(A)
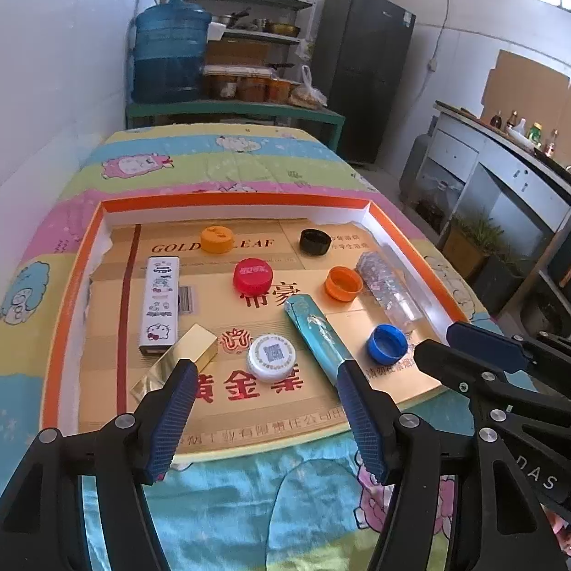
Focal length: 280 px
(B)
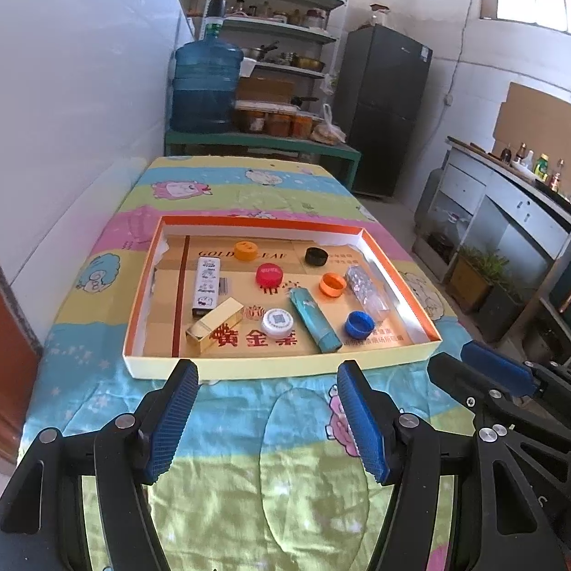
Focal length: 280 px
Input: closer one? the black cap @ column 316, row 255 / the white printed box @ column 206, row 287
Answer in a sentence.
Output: The nearer to the camera, of the black cap @ column 316, row 255 and the white printed box @ column 206, row 287, is the white printed box.
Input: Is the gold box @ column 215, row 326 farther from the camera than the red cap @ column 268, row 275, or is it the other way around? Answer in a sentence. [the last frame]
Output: Of the gold box @ column 215, row 326 and the red cap @ column 268, row 275, the one farther from the camera is the red cap.
